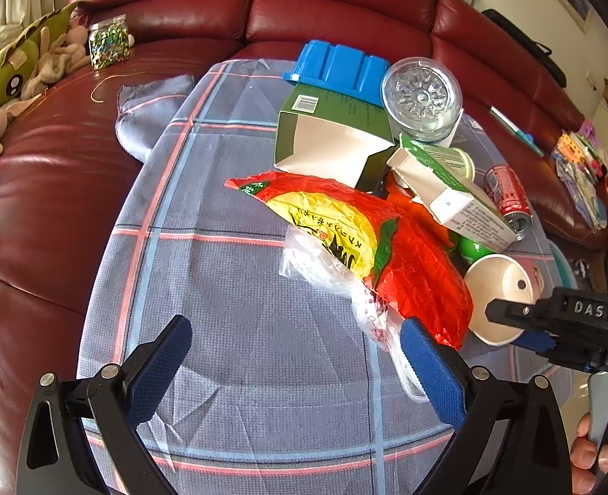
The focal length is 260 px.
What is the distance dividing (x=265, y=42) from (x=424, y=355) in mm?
917

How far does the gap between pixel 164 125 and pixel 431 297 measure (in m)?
0.36

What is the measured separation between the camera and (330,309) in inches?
6.86

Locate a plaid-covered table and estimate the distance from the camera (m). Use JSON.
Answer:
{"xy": [235, 294], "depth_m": 0.166}

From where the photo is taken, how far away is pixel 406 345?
10.3 cm

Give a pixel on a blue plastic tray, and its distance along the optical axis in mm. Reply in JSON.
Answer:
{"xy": [340, 69], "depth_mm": 211}

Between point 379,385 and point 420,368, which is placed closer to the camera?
point 420,368

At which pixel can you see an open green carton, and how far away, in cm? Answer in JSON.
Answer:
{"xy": [327, 144], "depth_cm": 20.1}

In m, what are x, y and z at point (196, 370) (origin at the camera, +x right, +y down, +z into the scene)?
(-0.066, 0.076, 0.135)

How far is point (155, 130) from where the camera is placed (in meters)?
0.27

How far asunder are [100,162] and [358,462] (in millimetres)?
404

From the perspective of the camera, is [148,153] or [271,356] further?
[148,153]

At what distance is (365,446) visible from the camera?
12.7 centimetres

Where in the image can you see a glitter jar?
(108, 42)

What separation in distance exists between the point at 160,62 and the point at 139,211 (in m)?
0.50

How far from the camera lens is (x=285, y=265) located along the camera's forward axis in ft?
0.59

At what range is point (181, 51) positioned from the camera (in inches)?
18.74

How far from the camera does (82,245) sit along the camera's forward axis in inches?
7.23

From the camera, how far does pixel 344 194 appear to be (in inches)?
6.63

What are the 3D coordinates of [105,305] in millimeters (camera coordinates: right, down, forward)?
(-141, 41, 138)

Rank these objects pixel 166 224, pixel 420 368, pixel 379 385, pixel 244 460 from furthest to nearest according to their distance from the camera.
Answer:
pixel 166 224, pixel 379 385, pixel 244 460, pixel 420 368

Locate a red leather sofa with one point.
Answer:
[52,177]
